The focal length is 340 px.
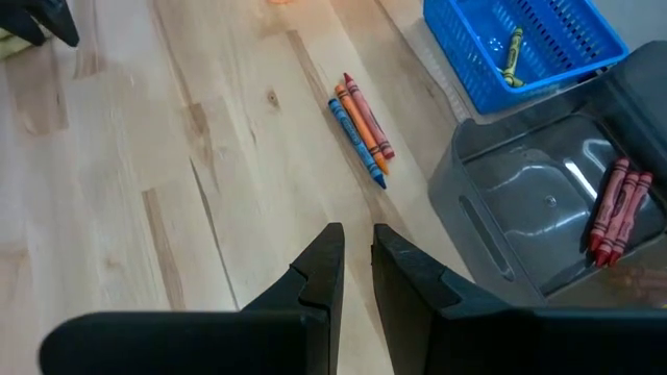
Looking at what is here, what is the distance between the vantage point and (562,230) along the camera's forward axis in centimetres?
27.0

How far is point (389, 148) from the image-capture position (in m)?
0.282

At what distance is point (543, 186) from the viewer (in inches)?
11.10

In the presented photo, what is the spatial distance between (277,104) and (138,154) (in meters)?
0.124

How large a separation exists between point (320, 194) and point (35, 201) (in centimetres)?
22.4

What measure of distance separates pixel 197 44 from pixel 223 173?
137 mm

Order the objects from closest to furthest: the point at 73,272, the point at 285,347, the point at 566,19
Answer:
the point at 285,347 → the point at 73,272 → the point at 566,19

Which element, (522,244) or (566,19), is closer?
(522,244)

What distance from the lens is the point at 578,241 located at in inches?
10.49

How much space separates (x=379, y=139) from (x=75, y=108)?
26.6cm

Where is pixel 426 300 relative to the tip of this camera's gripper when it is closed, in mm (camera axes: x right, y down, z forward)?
(7, 3, -45)

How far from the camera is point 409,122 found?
300mm

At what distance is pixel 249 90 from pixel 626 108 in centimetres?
31.9

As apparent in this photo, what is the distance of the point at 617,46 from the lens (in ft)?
0.866

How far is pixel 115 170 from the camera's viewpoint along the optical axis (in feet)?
0.904

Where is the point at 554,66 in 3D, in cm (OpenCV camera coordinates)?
(20.9, -11.0, 31.4)

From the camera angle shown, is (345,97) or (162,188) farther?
(345,97)

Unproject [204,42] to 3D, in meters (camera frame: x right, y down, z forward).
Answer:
(-0.121, -0.136, 0.322)

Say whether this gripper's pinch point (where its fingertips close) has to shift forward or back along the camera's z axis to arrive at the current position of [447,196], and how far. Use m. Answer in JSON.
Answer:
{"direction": "forward", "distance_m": 0.125}

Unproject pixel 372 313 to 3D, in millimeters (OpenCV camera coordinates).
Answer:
(30, 93, 246)

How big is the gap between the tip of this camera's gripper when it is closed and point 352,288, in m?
0.153

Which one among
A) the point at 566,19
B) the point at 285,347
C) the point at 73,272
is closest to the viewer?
the point at 285,347

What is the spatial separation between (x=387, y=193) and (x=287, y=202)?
8.1cm

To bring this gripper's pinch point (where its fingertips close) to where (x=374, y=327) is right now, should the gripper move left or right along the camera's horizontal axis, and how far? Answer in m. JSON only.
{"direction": "right", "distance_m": 0.020}

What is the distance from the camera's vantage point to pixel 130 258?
253 millimetres

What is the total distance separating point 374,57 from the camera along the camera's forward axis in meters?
0.322

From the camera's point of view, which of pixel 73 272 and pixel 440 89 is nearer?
pixel 73 272
